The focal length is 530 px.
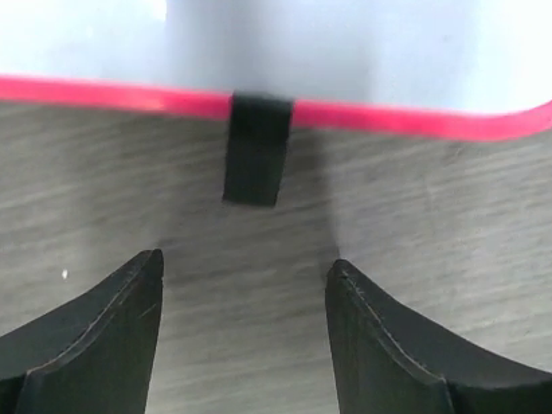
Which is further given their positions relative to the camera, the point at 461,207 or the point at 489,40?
the point at 461,207

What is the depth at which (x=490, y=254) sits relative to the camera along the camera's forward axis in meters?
0.151

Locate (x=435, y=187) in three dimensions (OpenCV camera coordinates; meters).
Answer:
(0.044, -0.005, 0.148)

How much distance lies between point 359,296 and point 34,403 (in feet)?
0.225

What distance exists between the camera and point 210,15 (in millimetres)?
101

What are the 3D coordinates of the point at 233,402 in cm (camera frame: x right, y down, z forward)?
(-1.3, 6.0, 16.2)

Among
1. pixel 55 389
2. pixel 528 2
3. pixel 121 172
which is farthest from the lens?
pixel 121 172

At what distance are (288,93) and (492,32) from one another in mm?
40

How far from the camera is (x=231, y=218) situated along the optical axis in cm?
15.0

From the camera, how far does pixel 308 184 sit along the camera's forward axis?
0.486ft

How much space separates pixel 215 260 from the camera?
153 mm

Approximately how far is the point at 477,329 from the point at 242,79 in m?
0.102

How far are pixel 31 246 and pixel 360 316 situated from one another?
10.3 centimetres

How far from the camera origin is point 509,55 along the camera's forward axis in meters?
0.101

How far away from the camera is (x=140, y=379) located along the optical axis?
0.120 m

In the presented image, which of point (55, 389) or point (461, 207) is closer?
point (55, 389)

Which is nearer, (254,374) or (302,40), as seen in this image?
(302,40)

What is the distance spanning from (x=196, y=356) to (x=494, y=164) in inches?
4.03

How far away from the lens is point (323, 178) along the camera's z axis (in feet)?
0.484

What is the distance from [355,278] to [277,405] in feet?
0.198

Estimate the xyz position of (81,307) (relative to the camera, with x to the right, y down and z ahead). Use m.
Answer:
(-0.038, 0.020, 0.101)

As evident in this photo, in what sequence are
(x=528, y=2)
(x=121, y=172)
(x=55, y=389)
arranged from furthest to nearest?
(x=121, y=172) > (x=528, y=2) > (x=55, y=389)

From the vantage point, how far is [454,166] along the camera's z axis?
146mm
